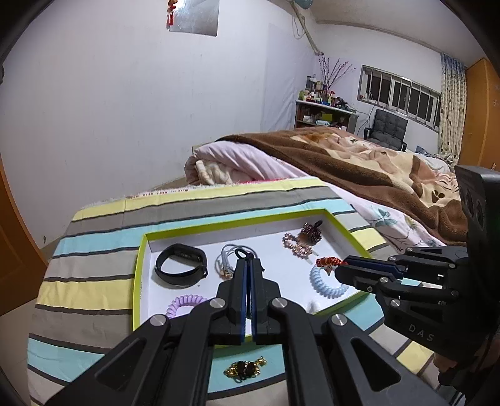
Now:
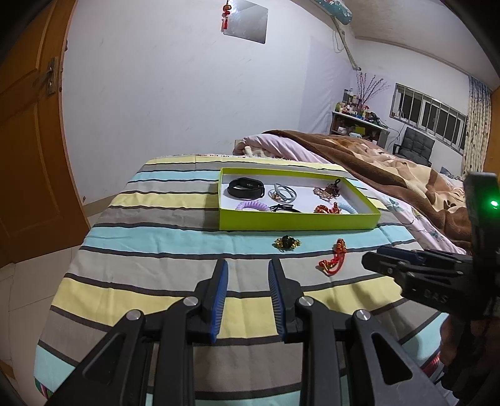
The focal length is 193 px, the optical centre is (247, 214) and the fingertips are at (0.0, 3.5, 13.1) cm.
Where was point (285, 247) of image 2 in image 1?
[242, 375]
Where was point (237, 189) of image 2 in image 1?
[168, 274]
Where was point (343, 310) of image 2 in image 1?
out of view
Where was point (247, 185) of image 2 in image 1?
[182, 256]
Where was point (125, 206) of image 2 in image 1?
[49, 305]
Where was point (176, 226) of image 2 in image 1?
[98, 348]
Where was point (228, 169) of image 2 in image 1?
[156, 233]
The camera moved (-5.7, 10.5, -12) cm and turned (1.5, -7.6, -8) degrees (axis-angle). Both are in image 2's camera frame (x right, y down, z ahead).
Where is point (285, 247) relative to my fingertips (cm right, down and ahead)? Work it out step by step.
Same point in image 1: (242, 375)
Lens distortion: too large to triangulate
Depth by eye: about 24.4 cm
Right of the camera = (x - centre x) * depth / focal length = (285 - 247) * 24.4 / 193 = 4.8 cm
Down from the camera = (y - centre y) * depth / focal length = (247 - 214) * 24.4 / 193 = 4.2 cm
From the fingertips = (right, down, depth) - fingertips = (4.8, 4.2, 24.4) - (0.0, 3.5, 13.1) = (4.8, 0.7, 11.3) cm
Between the fingers? no
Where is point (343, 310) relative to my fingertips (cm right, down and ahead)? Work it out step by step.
Same point in image 1: out of view, so can't triangulate
Depth by eye: about 17.0 cm
Right of the camera: about 10.4 cm
Down from the camera: about 10.3 cm
From the fingertips = (right, down, depth) - fingertips = (10.4, 10.3, 17.0) - (0.0, 3.5, 13.1) = (10.4, 6.8, 3.9) cm
Between the fingers? no
